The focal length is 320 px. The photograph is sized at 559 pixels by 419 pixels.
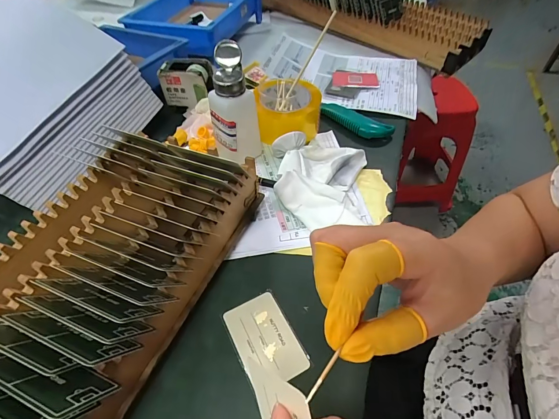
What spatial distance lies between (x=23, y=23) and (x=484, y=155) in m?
1.827

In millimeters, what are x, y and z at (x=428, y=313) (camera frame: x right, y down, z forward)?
(84, 59, 179)

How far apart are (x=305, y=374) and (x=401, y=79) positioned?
1.815 feet

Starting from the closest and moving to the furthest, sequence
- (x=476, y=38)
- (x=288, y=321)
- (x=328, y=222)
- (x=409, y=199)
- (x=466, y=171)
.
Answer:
1. (x=288, y=321)
2. (x=328, y=222)
3. (x=476, y=38)
4. (x=409, y=199)
5. (x=466, y=171)

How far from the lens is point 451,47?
24.22 inches

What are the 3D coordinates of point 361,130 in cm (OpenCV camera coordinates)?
(12.8, -12.3, 49.5)

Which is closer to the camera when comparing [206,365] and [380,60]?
[206,365]

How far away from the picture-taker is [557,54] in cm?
207.6

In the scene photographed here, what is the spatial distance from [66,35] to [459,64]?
27.01 inches

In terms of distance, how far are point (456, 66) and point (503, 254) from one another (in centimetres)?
55.3

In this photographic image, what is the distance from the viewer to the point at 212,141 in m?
0.479

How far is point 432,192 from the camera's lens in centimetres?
124.4

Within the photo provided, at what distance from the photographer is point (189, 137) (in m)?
0.496

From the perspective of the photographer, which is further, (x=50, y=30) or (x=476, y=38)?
(x=476, y=38)

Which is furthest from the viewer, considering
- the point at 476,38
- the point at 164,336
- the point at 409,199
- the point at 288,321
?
the point at 409,199

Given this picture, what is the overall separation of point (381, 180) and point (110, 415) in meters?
0.393

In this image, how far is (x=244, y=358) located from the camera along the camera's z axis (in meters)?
0.293

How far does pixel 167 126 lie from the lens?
548 mm

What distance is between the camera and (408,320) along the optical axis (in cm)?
17.2

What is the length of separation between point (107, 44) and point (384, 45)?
1.726 ft

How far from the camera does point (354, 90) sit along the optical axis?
576 mm

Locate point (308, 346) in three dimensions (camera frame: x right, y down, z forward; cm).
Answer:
(2.8, 13.0, 30.2)

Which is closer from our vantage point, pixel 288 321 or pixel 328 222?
pixel 288 321
